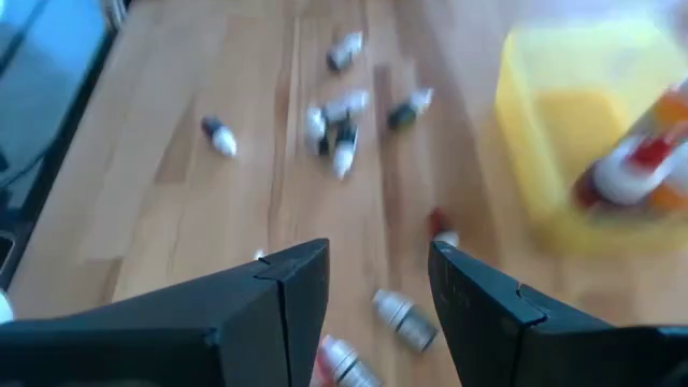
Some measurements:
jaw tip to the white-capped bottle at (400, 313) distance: 14.3 centimeters
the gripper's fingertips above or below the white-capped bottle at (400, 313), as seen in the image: above
